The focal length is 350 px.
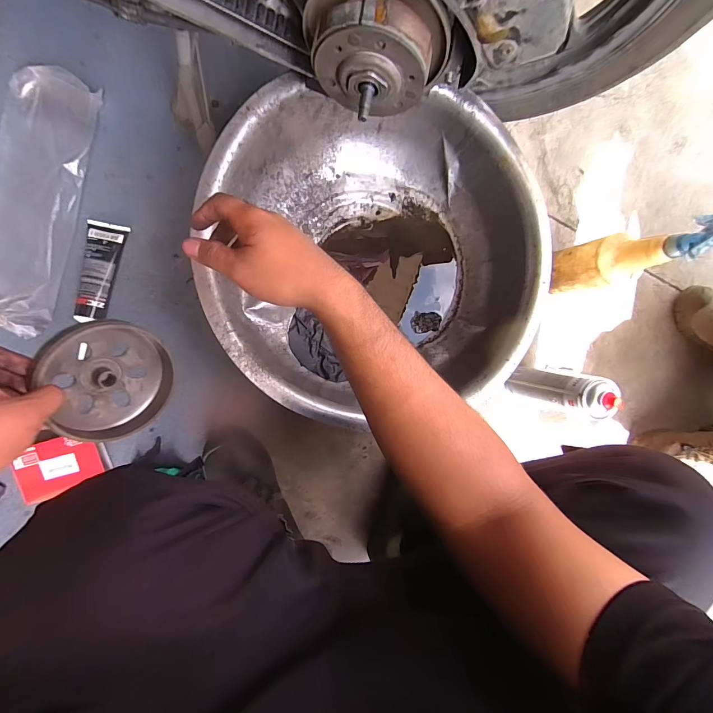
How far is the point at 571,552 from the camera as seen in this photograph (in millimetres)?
230

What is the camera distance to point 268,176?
539mm

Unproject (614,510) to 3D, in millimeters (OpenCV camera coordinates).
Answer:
(223, 133, 301)

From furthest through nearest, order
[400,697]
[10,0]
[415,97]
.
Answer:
[10,0] → [415,97] → [400,697]

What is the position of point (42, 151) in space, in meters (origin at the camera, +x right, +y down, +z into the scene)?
(-0.467, -0.304, 0.518)

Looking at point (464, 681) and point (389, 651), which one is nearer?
point (464, 681)

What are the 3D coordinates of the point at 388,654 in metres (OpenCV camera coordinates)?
(0.024, 0.226, 0.264)

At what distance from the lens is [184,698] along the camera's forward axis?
20.2cm

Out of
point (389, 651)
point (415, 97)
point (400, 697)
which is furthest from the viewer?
point (415, 97)

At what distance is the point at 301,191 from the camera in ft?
1.926

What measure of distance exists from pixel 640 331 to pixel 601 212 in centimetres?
26.1

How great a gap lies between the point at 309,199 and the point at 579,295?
0.536 m

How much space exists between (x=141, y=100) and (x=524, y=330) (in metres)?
0.708

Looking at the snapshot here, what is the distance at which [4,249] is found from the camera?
0.530 m

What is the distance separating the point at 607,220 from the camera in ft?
2.337

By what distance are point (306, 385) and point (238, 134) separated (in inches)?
13.53

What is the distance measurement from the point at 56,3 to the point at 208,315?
566mm

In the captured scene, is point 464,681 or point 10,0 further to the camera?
point 10,0

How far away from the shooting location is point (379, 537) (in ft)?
2.146

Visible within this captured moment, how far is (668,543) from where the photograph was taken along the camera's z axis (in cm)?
27.3

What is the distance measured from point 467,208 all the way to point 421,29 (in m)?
0.338

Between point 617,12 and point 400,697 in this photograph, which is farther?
point 617,12

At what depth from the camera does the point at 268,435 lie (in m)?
0.625
